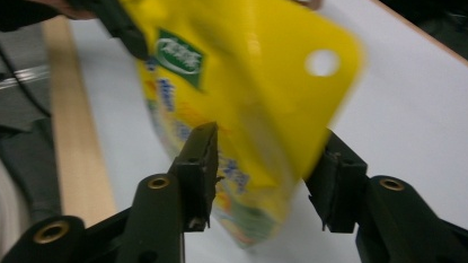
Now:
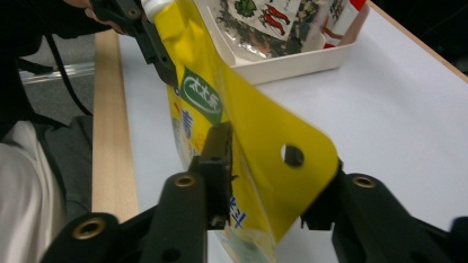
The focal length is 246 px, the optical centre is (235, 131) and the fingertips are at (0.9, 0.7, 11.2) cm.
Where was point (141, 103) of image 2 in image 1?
[106, 96]
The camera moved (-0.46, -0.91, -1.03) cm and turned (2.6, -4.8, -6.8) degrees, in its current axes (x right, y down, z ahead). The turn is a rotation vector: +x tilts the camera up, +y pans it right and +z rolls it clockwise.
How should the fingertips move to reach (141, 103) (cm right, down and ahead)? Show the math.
In image 1: (106, 96)
Lens distortion: small
Corrected for the turn = (106, 96) rotated by (-2.6, 4.8, 6.8) degrees = (136, 95)
Parallax in y = 95 - 103 = -8 px, too small to triangulate
Depth by eye ≈ 33.4 cm
Right of the camera = (x - centre x) · depth / focal length = (141 - 235) · 33.4 / 246 = -12.8 cm
Down from the camera = (y - centre y) · depth / focal length = (103 - 131) · 33.4 / 246 = -3.8 cm
From the fingertips = (right, down, depth) - fingertips = (-12.8, -3.8, 33.4) - (0.9, 0.7, 11.2) = (-13.7, -4.5, 22.2) cm
If I closed now, would that point be between the fingertips? no
